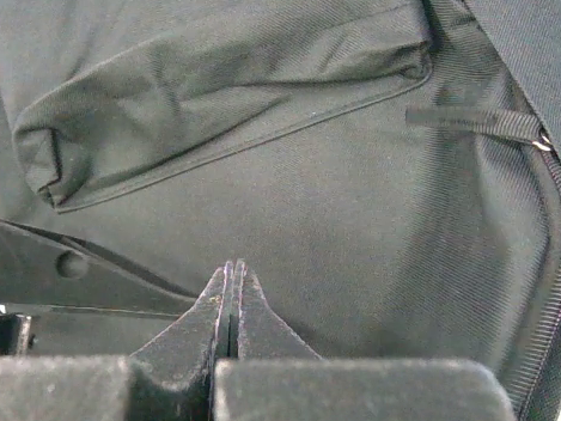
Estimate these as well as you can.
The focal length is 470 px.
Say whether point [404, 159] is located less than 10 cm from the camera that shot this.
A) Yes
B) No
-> B) No
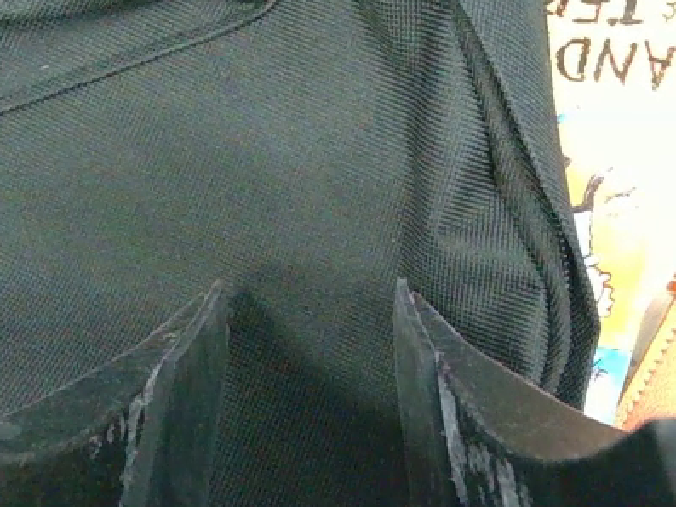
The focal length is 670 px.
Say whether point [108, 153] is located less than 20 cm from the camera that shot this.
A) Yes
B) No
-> A) Yes
